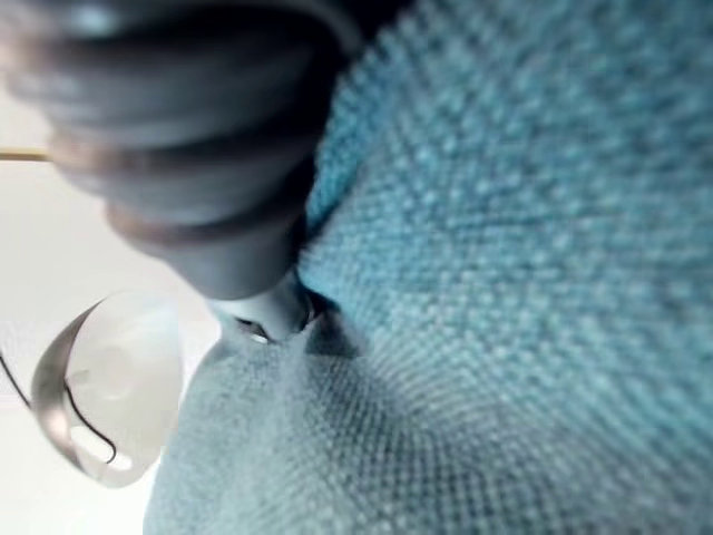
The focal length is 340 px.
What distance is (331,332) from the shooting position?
0.089 m

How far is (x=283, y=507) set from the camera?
7.5 centimetres

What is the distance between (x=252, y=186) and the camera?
67 mm

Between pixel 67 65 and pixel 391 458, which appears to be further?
pixel 391 458

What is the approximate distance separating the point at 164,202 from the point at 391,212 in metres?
0.042

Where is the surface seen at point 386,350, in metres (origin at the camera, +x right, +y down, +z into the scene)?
(0.008, 0.015, 0.071)

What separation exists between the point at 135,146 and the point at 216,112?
15 mm

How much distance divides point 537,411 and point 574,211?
0.106ft

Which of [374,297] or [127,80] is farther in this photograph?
[374,297]

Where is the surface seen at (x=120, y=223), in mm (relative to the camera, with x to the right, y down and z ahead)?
(-48, -12, 70)

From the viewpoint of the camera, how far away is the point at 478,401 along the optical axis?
0.198ft

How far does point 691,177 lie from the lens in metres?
0.043

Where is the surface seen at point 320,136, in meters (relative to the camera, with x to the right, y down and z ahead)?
(-0.005, -0.026, 0.061)

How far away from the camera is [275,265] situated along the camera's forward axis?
0.085m

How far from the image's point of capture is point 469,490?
6.1cm

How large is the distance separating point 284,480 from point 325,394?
0.022 metres

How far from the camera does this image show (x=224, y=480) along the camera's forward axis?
0.330 feet

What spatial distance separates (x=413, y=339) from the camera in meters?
0.065

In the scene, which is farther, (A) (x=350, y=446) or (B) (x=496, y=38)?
(A) (x=350, y=446)

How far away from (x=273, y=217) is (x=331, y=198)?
14 millimetres

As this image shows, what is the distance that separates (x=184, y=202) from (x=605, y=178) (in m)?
0.069
